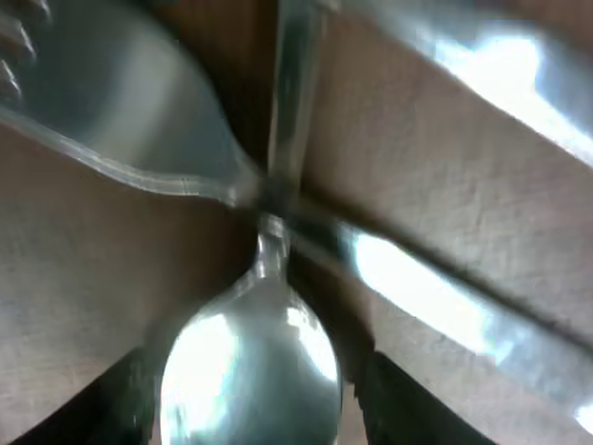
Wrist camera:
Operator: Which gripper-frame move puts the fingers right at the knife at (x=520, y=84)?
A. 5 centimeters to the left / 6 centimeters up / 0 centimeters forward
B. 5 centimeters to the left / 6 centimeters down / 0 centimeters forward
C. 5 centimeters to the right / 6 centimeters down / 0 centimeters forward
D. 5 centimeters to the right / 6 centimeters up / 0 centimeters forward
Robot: D
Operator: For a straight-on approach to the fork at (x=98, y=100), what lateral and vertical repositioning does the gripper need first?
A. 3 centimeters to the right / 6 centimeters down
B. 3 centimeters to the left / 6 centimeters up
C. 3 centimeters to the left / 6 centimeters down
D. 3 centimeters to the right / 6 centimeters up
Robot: B
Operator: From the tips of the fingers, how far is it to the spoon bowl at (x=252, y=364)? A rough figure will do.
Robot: 1 centimeter
